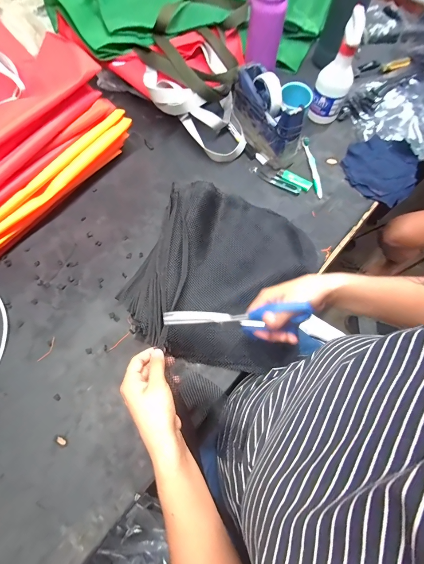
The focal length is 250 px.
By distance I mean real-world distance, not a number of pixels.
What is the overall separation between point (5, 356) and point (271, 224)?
1.720ft

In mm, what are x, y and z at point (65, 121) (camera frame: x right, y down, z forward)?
(-278, -306, 475)

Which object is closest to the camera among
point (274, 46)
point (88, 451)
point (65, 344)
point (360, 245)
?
point (88, 451)

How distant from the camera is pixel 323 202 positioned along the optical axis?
54.4cm

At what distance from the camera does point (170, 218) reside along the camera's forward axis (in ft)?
1.432

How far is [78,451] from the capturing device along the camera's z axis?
370 mm

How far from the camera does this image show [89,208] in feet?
1.745

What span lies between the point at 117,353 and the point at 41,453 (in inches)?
6.67

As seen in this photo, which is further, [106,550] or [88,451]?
[106,550]

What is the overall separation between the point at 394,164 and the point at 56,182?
0.748 metres

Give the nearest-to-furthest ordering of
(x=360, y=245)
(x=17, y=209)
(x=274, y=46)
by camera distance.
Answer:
(x=17, y=209) < (x=274, y=46) < (x=360, y=245)

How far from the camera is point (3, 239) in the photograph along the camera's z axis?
1.553 feet

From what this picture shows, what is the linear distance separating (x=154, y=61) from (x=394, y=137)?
0.588 metres

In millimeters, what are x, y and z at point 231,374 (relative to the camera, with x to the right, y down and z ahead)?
(32, 153, 411)

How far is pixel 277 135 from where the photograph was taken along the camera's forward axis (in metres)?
0.518

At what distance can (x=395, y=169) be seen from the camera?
57.3 centimetres

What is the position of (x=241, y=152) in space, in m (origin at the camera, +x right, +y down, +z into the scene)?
(0.068, -0.302, 0.580)

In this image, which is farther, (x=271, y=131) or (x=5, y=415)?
(x=271, y=131)

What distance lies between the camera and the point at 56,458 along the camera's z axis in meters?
0.366

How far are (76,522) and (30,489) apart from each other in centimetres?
8.0

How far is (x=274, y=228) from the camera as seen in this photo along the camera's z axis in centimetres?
49.2

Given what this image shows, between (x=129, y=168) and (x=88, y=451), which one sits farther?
(x=129, y=168)

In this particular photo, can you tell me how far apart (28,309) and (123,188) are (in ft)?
1.010
